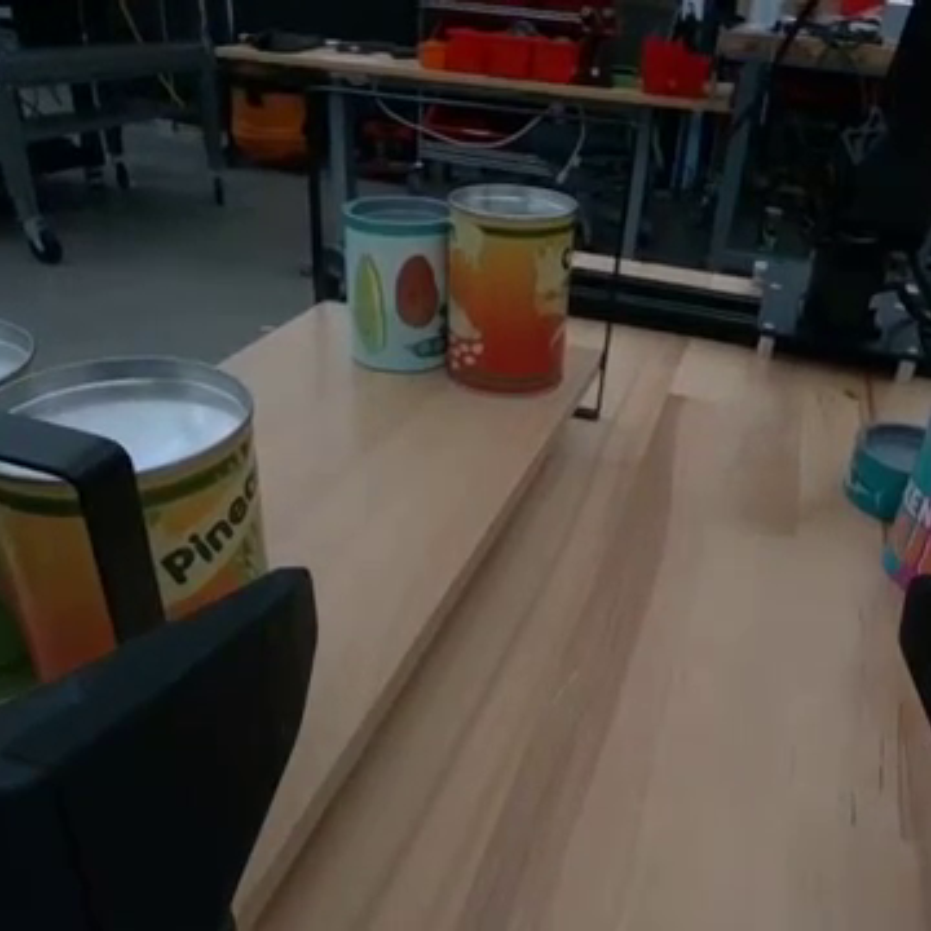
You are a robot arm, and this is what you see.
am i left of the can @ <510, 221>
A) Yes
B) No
B) No

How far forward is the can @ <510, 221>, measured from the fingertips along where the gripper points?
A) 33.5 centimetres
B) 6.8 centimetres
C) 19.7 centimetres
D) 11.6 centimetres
A) 33.5 centimetres

